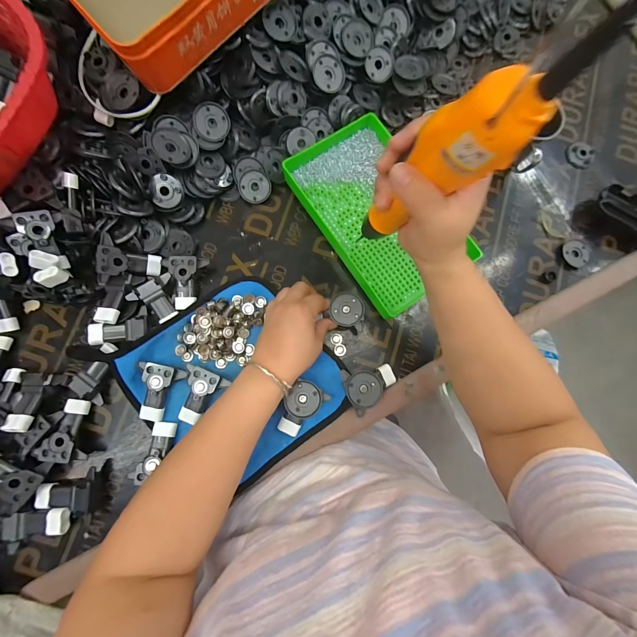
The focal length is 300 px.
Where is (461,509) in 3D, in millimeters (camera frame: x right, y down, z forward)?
(120, 159, 253)

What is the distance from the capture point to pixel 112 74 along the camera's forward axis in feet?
1.110

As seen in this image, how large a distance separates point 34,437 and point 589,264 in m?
0.734

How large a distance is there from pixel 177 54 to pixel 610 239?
1.986ft

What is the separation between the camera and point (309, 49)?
0.381 meters

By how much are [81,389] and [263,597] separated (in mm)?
293

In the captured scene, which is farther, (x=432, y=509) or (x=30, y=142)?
(x=30, y=142)

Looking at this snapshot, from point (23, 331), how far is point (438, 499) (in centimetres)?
49.9

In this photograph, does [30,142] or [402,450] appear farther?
[402,450]

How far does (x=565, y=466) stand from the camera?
224mm

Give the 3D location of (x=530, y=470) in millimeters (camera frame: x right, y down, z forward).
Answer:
(170, 122, 242)

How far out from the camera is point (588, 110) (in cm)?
47.6

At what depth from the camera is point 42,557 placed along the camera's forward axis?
33.4 centimetres

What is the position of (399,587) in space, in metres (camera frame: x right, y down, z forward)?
(0.051, 0.168, 0.189)

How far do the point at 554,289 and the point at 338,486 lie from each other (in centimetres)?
38.9

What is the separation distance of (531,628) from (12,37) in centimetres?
64.4

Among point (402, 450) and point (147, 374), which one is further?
point (402, 450)

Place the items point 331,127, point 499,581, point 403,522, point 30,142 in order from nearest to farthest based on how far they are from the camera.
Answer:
point 499,581 → point 403,522 → point 30,142 → point 331,127

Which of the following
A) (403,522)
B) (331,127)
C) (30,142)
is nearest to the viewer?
(403,522)

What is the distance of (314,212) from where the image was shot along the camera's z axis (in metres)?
0.409

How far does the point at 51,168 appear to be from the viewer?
34.5cm

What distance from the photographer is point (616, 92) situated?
475 mm

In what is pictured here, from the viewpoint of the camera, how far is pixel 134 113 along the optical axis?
34.7cm
